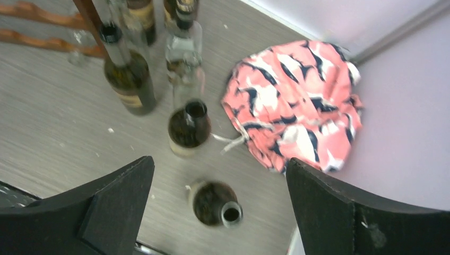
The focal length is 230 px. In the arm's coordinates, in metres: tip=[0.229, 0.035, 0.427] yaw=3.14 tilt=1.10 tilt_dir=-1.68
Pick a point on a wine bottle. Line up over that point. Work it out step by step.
Wine bottle: at (183, 42)
Where the gripper would land: (182, 174)
Offset right in the image ≈ -0.017 m
Offset up in the image ≈ 0.221 m
Image right, in the arm's axes = (cos(yaw), sin(yaw)) = (cos(3.14), sin(3.14)) = (-1.000, 0.002)
Image up, in the arm's axes = (-sin(yaw), cos(yaw)) = (-0.002, -1.000)
Move = offset right × image right + offset up × image up = -0.017 × (-1.000, 0.002) + 0.221 × (-0.002, -1.000) = (0.017, -0.221) m
Target = tip + move = (0.229, 0.035) + (0.017, -0.221) = (0.246, -0.186) m
Distance to move = √(0.017² + (-0.221)²) = 0.222 m
Lined up before the move (within 0.02 m)? 0.222 ≥ 0.02, so no
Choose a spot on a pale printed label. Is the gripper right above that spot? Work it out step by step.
Pale printed label: at (144, 13)
Where the gripper would land: (182, 174)
Offset right in the image ≈ -0.097 m
Offset up in the image ≈ 0.324 m
Image right, in the arm's axes = (cos(yaw), sin(yaw)) = (cos(3.14), sin(3.14)) = (-1.000, 0.002)
Image up, in the arm's axes = (-sin(yaw), cos(yaw)) = (-0.002, -1.000)
Move = offset right × image right + offset up × image up = -0.097 × (-1.000, 0.002) + 0.324 × (-0.002, -1.000) = (0.096, -0.324) m
Target = tip + move = (0.229, 0.035) + (0.096, -0.324) = (0.325, -0.289) m
Distance to move = √(0.096² + (-0.324)²) = 0.338 m
Lined up (within 0.02 m)? 0.338 ≥ 0.02, so no
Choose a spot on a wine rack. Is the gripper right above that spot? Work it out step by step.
Wine rack: at (85, 20)
Where the gripper would land: (182, 174)
Offset right in the image ≈ -0.195 m
Offset up in the image ≈ 0.271 m
Image right, in the arm's axes = (cos(yaw), sin(yaw)) = (cos(3.14), sin(3.14)) = (-1.000, 0.002)
Image up, in the arm's axes = (-sin(yaw), cos(yaw)) = (-0.002, -1.000)
Move = offset right × image right + offset up × image up = -0.195 × (-1.000, 0.002) + 0.271 × (-0.002, -1.000) = (0.194, -0.271) m
Target = tip + move = (0.229, 0.035) + (0.194, -0.271) = (0.423, -0.236) m
Distance to move = √(0.194² + (-0.271)²) = 0.333 m
Lined up (within 0.02 m)? 0.333 ≥ 0.02, so no
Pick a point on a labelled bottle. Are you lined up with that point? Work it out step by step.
Labelled bottle: at (127, 73)
Where the gripper would land: (182, 174)
Offset right in the image ≈ -0.103 m
Offset up in the image ≈ 0.151 m
Image right, in the arm's axes = (cos(yaw), sin(yaw)) = (cos(3.14), sin(3.14)) = (-1.000, 0.002)
Image up, in the arm's axes = (-sin(yaw), cos(yaw)) = (-0.002, -1.000)
Move = offset right × image right + offset up × image up = -0.103 × (-1.000, 0.002) + 0.151 × (-0.002, -1.000) = (0.103, -0.151) m
Target = tip + move = (0.229, 0.035) + (0.103, -0.151) = (0.332, -0.116) m
Distance to move = √(0.103² + (-0.151)²) = 0.183 m
Lined up (within 0.02 m)? 0.183 ≥ 0.02, so no
